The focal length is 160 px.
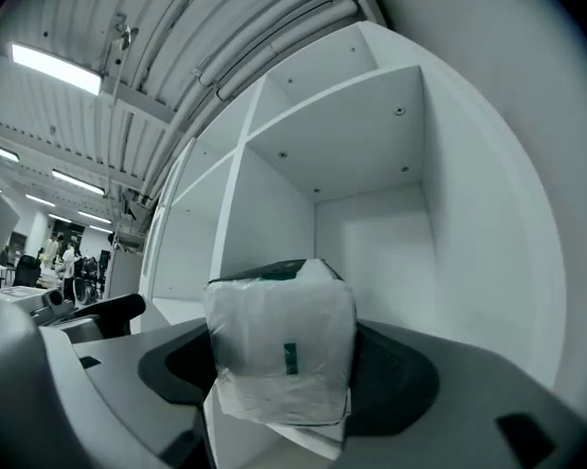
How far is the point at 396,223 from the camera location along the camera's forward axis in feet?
0.981

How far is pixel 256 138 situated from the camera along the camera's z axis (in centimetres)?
22.6

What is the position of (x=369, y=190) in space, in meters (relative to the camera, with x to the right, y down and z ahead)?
(0.173, -0.102, 0.344)

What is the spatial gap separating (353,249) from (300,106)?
28.5 cm

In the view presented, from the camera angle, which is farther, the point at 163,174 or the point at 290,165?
the point at 163,174

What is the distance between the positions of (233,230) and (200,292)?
0.493m

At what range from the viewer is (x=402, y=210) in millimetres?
297

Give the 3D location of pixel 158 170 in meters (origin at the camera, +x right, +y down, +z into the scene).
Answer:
(-1.945, -0.941, 1.816)

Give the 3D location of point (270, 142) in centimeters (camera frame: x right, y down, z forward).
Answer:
(-3.5, -14.7, 23.5)

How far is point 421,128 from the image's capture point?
0.570ft

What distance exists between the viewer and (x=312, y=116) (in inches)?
7.43

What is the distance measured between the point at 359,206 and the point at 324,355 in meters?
0.333

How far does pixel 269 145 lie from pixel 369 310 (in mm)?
357

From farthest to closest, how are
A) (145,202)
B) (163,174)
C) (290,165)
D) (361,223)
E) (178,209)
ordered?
(145,202) > (163,174) > (178,209) > (361,223) > (290,165)

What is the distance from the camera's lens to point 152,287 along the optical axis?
40.2 centimetres

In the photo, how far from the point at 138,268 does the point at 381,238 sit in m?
3.569

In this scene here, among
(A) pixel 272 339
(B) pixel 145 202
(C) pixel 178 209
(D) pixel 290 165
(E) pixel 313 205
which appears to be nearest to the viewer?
(A) pixel 272 339

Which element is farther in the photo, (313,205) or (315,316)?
(313,205)

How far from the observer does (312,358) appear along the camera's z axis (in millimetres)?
78

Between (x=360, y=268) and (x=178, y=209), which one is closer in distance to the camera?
(x=360, y=268)

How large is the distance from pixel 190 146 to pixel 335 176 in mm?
625

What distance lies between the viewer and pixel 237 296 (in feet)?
0.262

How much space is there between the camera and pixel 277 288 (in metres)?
0.080
